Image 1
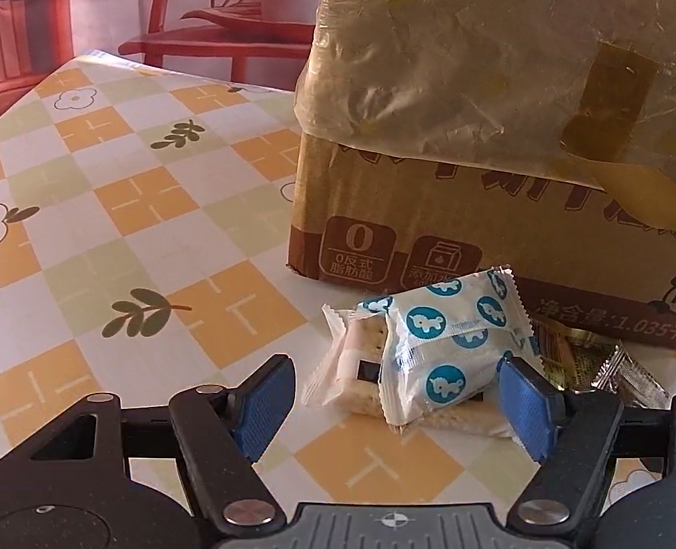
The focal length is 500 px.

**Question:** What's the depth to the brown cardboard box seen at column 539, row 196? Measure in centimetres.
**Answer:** Around 21.3 centimeters

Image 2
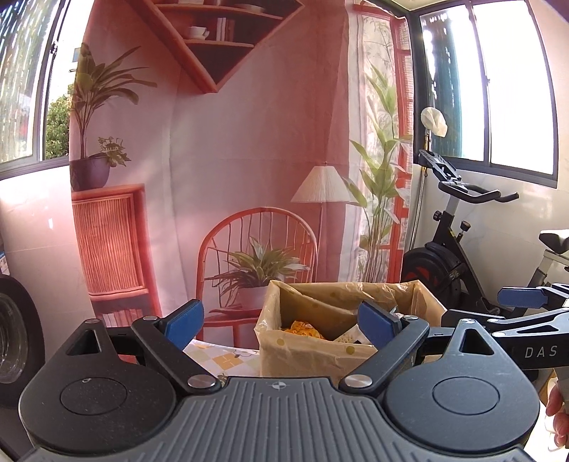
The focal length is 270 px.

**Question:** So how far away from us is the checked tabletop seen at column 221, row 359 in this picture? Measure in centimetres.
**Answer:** Around 57.8 centimeters

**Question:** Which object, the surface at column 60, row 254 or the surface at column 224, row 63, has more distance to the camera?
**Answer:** The surface at column 60, row 254

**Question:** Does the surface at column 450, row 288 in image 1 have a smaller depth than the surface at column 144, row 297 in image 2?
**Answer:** Yes

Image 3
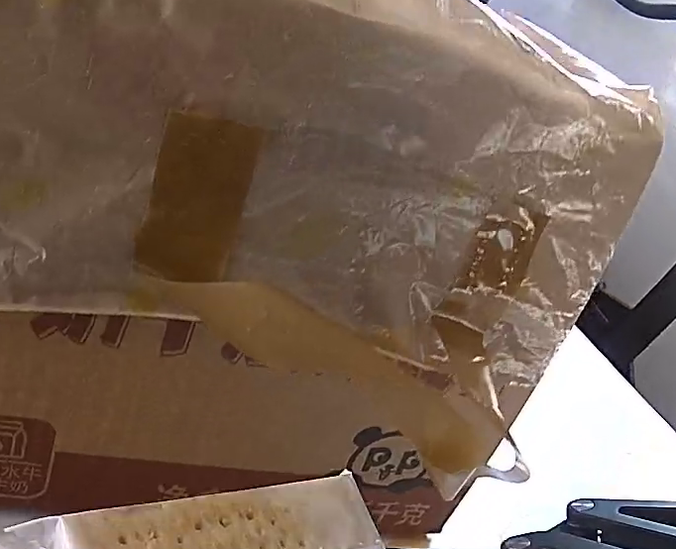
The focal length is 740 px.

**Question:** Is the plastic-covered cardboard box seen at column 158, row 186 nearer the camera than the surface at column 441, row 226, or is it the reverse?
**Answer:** The plastic-covered cardboard box seen at column 158, row 186

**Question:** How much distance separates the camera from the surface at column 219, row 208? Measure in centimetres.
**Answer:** Around 21.5 centimeters

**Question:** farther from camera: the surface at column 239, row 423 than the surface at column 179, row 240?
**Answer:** Yes

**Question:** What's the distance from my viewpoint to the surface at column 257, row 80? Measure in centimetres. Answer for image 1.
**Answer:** Around 66.9 centimeters

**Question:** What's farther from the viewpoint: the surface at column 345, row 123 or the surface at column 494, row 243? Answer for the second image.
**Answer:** The surface at column 494, row 243

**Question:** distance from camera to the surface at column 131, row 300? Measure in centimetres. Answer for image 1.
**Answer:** Around 25.2 centimeters

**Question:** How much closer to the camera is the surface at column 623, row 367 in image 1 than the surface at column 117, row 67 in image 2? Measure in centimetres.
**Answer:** 21.7 centimeters

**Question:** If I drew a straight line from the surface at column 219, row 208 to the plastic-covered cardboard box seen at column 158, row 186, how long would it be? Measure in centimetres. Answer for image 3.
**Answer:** Around 1.9 centimeters

